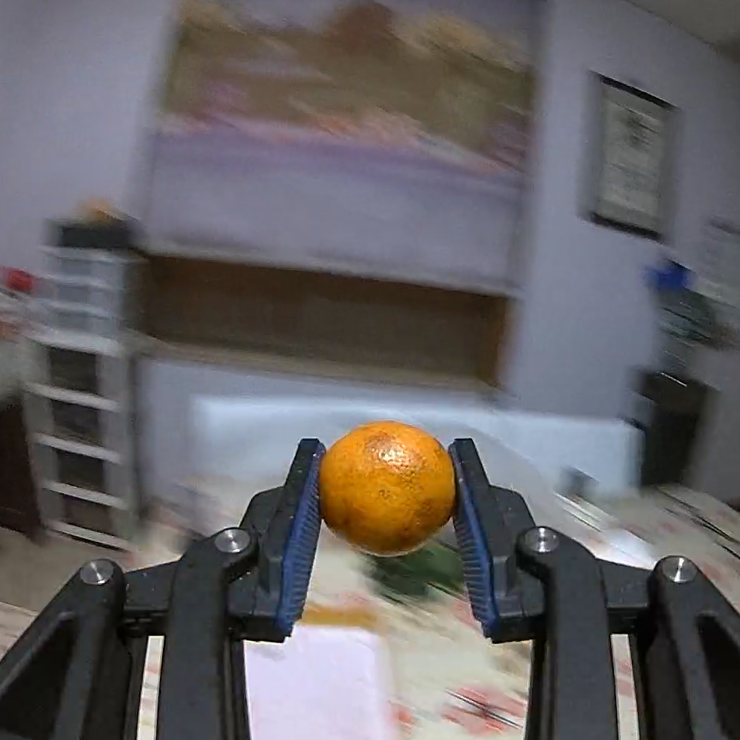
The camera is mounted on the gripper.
> Jaw opening for the orange near [384, 478], in cm? Tell me briefly.
Maybe 3.1 cm.
> Let me know the depth of the orange near [384, 478]. In cm, please. Answer in a sentence.
The orange near [384, 478] sits about 9.7 cm away.
